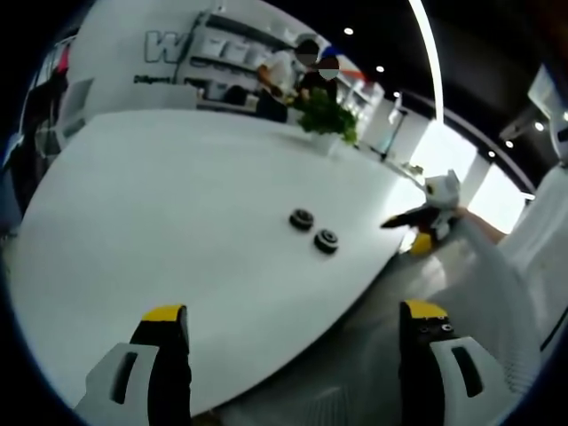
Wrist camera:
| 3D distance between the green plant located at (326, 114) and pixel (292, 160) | 38.8 cm |
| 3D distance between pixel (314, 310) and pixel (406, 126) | 572.7 cm |
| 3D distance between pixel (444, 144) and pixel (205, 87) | 535.3 cm |
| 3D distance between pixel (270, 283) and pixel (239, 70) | 292.2 cm |
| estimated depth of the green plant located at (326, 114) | 80.9 cm |
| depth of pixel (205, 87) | 171.5 cm |
